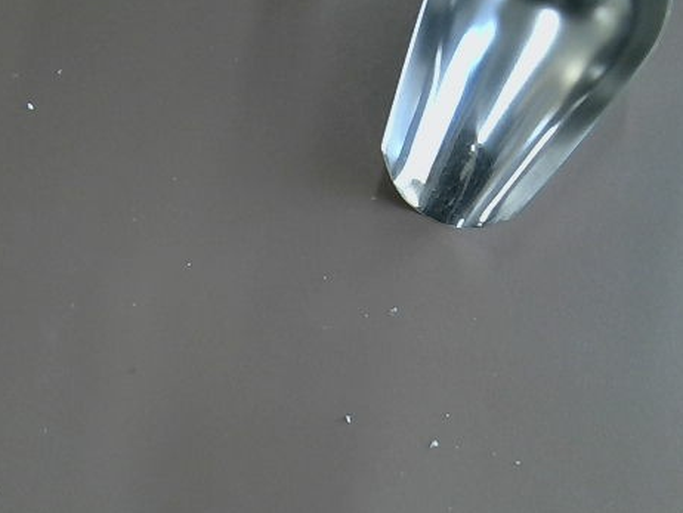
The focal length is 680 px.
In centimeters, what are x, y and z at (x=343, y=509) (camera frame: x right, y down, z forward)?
(0.1, 11.4, 30.4)

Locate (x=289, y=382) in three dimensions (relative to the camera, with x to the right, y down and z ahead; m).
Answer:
(-0.024, 0.059, 0.315)

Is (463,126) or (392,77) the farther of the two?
(392,77)

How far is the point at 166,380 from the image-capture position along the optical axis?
0.32 metres

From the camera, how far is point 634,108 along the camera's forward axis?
326 millimetres

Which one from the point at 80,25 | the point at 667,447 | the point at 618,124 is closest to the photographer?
the point at 667,447

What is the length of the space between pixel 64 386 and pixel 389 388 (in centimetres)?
15.6

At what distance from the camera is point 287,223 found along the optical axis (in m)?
0.33

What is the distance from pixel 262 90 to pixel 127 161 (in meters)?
0.07

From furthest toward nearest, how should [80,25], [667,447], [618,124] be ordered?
[80,25] > [618,124] > [667,447]

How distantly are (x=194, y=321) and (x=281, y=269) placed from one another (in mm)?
49

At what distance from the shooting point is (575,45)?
311 mm

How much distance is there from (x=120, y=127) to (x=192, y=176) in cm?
4.6

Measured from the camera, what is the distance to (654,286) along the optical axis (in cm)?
31.2

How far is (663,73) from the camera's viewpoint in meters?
0.33

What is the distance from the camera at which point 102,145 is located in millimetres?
340

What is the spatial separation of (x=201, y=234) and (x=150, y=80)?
8.4 cm

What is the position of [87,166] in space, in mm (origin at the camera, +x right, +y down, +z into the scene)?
(-127, -45, 338)

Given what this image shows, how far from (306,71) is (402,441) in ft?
0.60

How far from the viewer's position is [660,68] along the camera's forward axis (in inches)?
12.92

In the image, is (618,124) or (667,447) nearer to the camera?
(667,447)

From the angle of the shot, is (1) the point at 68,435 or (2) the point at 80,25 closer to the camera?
(1) the point at 68,435

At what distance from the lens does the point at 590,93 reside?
307 mm
